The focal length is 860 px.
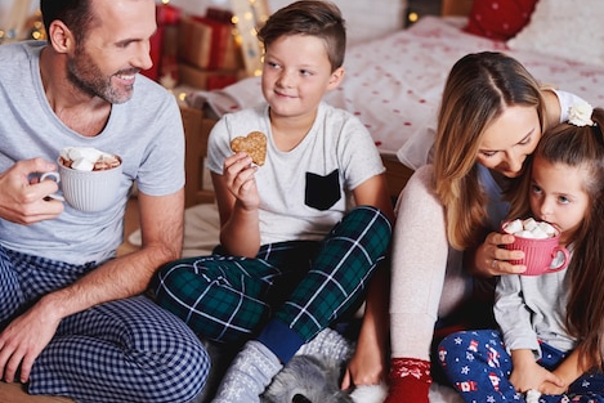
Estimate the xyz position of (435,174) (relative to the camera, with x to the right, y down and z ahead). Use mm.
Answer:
(296, -60, 1889)

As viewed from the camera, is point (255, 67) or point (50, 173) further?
point (255, 67)

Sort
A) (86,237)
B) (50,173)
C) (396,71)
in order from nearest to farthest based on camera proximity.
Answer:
(50,173) → (86,237) → (396,71)

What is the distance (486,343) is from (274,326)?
458 mm

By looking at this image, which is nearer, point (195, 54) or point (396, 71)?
point (396, 71)

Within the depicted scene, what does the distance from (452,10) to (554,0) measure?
0.73m

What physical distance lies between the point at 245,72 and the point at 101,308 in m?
2.72

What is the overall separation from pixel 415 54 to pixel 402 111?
767 millimetres

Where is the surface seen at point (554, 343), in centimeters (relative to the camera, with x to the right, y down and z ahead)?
(56, 31, 187)

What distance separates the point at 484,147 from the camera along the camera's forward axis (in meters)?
1.80

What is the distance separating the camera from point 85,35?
172 centimetres

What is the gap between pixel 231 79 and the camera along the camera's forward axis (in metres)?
4.30

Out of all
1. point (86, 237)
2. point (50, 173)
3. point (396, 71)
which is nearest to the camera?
point (50, 173)

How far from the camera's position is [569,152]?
5.68 ft

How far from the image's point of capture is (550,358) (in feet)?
6.12

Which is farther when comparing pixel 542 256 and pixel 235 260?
pixel 235 260

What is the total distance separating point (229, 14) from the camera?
4520 mm

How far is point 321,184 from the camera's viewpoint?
6.78ft

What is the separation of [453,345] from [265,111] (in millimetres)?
727

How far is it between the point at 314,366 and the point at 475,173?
569 millimetres

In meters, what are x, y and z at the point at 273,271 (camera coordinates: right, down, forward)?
(-0.07, 0.17, 2.07)

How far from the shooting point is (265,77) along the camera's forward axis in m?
1.97

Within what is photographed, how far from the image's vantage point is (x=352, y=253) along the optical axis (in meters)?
1.91
